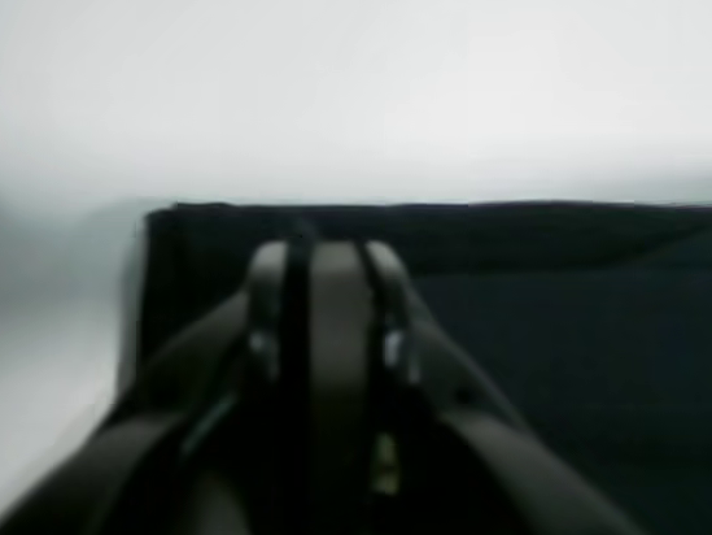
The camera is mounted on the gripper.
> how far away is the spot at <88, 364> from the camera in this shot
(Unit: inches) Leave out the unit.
8.6
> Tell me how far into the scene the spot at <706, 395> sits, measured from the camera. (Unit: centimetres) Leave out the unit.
19.5
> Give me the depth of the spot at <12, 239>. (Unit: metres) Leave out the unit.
0.222
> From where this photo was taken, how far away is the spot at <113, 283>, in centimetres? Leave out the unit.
22.2
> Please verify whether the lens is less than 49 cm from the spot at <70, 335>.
yes
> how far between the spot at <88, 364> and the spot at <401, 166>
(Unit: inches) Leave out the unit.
4.7
